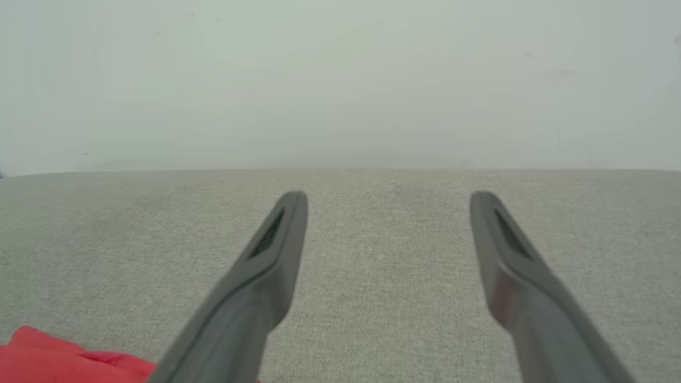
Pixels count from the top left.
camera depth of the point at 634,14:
50.8 cm
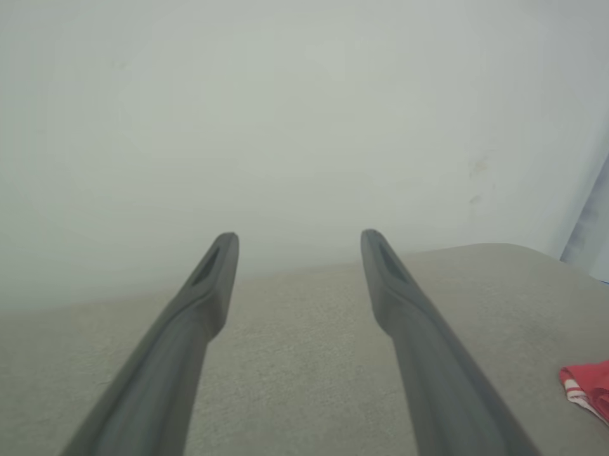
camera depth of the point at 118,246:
51.4 cm
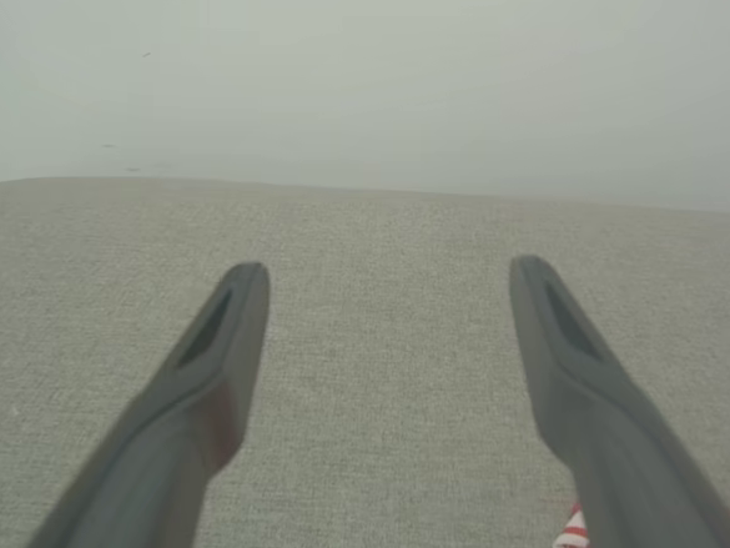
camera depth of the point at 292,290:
37.5 cm
